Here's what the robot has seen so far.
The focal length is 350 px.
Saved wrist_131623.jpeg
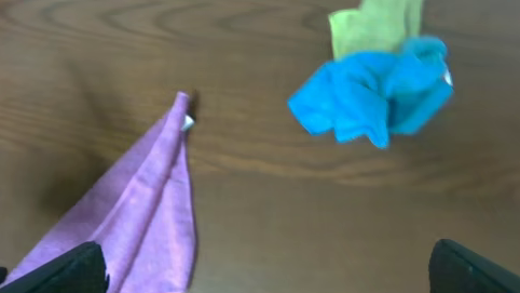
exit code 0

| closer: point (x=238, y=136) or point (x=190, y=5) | point (x=238, y=136) |
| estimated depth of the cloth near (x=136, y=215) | 45.1 centimeters |
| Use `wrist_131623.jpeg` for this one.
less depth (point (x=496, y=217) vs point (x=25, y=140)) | point (x=496, y=217) |
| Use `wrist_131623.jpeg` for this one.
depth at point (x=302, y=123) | 48.3 centimeters |
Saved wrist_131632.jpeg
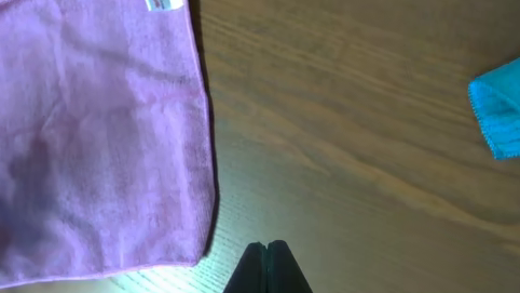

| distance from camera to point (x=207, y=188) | 31.2 centimeters |
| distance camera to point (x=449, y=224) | 27.1 centimeters |
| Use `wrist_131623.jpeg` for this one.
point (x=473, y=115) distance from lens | 47.9 centimeters |
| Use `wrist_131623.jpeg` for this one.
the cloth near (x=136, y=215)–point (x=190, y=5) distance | 35.0 centimeters |
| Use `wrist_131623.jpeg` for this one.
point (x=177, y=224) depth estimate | 44.6 centimeters |
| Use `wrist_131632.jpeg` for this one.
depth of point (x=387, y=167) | 28.1 centimeters |
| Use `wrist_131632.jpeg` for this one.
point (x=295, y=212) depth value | 29.6 centimeters |
